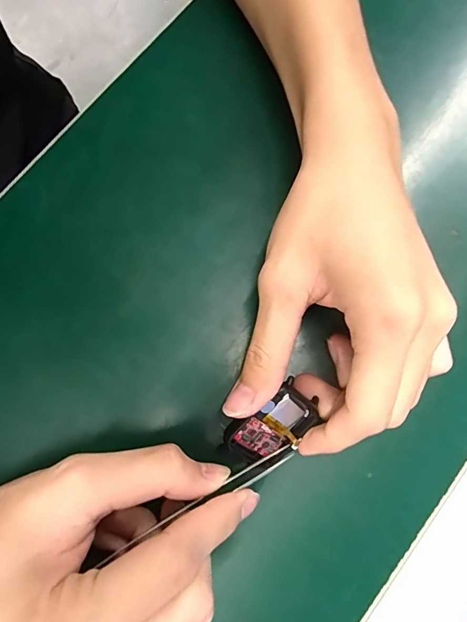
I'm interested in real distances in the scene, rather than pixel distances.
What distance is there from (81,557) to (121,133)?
0.226m

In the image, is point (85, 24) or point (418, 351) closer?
point (418, 351)

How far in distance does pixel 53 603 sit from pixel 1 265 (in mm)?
178

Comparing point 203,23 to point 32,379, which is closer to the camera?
point 32,379

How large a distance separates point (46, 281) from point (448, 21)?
307 millimetres

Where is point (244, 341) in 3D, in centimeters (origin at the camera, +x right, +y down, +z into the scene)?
(0.6, 1.7, 23.3)

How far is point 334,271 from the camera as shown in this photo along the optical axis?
17.8 cm

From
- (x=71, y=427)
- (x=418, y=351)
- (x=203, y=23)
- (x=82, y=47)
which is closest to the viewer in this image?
(x=418, y=351)

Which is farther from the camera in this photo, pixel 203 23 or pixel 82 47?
pixel 82 47

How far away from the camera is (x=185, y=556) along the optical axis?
154 millimetres

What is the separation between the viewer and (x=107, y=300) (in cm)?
23.5

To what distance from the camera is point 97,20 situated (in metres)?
1.135

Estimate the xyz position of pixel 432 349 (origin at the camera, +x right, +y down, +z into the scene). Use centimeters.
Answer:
(8.6, 1.7, 18.0)

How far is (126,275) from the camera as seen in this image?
23.8cm

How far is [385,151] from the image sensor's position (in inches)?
7.73

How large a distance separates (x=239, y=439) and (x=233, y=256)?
0.332 feet

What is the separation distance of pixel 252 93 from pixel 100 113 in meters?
0.096

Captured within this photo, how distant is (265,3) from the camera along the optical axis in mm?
230

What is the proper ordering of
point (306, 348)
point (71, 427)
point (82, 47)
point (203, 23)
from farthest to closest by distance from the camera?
point (82, 47)
point (203, 23)
point (306, 348)
point (71, 427)

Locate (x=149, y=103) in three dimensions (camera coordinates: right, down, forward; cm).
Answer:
(-5.3, -13.2, 26.5)

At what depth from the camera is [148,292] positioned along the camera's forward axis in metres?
0.235

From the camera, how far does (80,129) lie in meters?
0.261

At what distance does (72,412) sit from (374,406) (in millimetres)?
152
